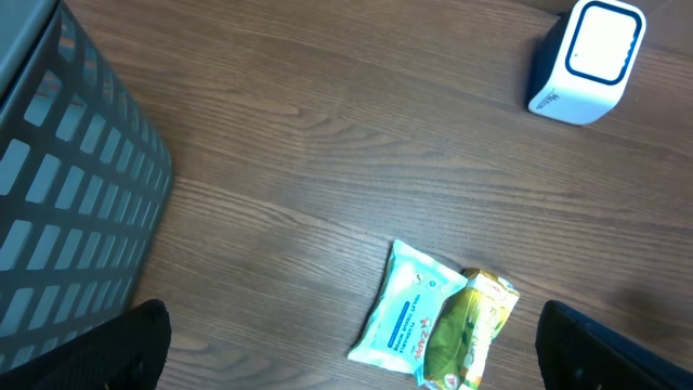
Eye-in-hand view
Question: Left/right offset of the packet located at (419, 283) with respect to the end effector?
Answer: right by 7.5 centimeters

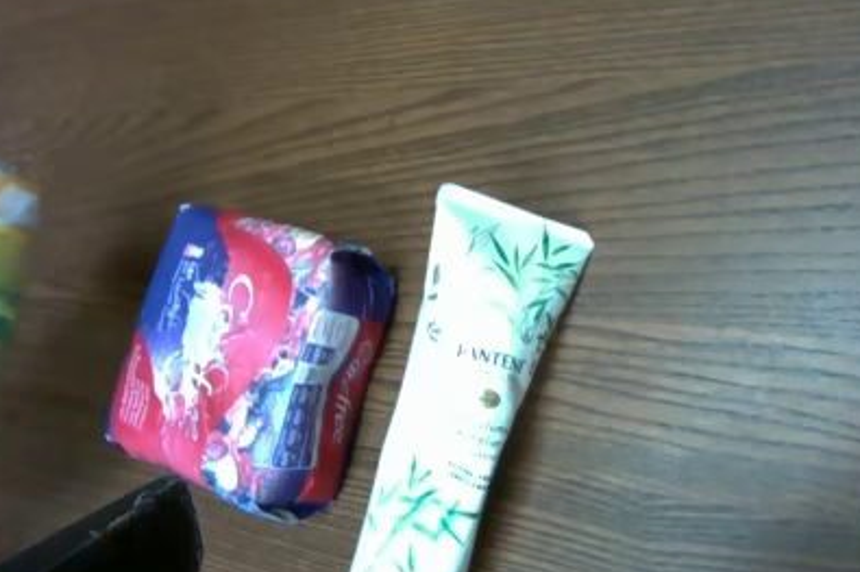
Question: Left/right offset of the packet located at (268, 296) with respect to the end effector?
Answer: left by 12.5 centimeters

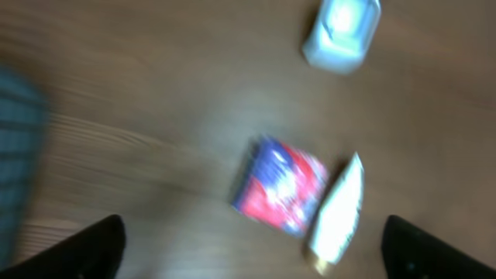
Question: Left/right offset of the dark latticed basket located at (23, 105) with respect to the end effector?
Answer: left by 30.2 centimeters

